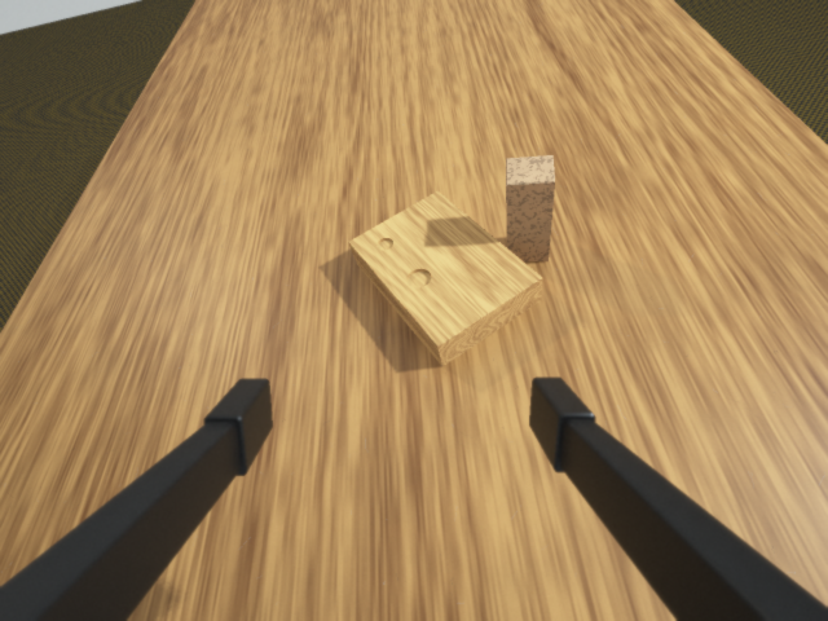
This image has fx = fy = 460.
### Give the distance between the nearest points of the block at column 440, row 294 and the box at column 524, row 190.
0.6 cm

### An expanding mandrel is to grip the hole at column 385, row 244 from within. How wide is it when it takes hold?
1.5 cm

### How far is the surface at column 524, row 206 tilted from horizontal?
90°

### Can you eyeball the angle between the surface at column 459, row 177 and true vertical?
90°

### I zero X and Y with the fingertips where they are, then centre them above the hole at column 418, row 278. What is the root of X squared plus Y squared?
17.7 cm

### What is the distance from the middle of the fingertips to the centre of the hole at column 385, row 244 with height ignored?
22.4 cm

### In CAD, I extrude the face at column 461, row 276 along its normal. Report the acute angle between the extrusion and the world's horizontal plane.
90°

